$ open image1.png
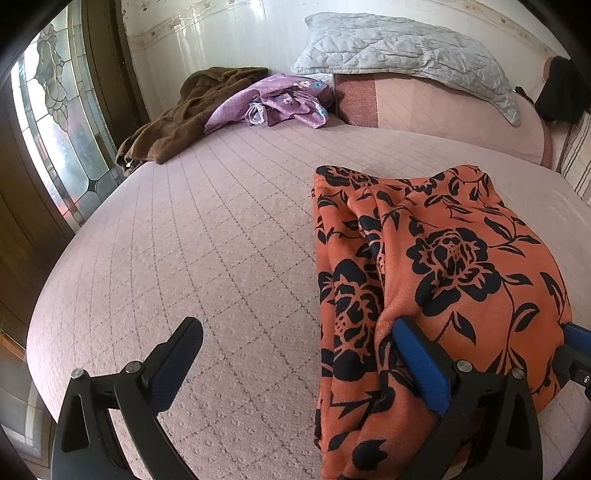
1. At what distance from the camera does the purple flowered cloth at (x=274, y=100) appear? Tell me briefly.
Its depth is about 410 mm.
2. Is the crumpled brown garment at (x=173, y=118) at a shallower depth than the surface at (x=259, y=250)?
no
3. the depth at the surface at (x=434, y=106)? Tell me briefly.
About 403 mm from the camera.
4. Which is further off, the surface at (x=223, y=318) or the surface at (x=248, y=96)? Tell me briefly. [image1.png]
I'd go with the surface at (x=248, y=96).
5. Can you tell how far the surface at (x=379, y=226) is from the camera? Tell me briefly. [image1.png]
It's 140 mm away.
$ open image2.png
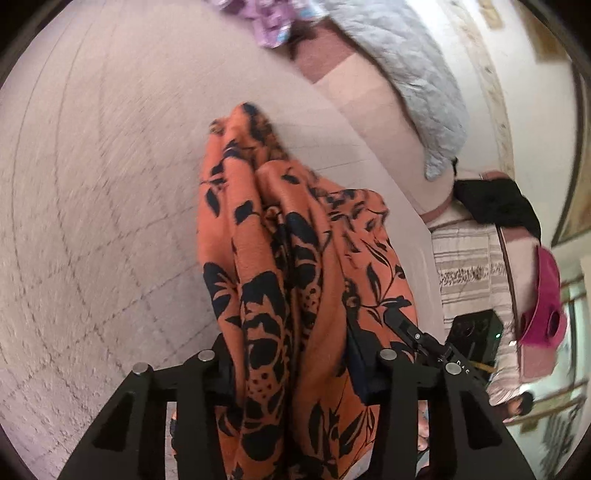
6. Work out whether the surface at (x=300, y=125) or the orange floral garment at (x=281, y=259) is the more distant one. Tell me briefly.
That would be the surface at (x=300, y=125).
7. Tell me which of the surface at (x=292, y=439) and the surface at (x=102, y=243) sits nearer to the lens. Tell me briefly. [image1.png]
The surface at (x=292, y=439) is nearer the lens.
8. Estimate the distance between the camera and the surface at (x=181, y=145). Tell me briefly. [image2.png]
139 mm or so.
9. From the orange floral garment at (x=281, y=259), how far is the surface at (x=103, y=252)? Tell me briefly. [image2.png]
About 96 mm apart.
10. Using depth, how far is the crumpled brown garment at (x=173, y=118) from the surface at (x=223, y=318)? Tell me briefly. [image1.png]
Looks like 565 mm.
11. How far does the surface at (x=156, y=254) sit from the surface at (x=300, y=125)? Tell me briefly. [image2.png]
Around 256 mm, point to point.
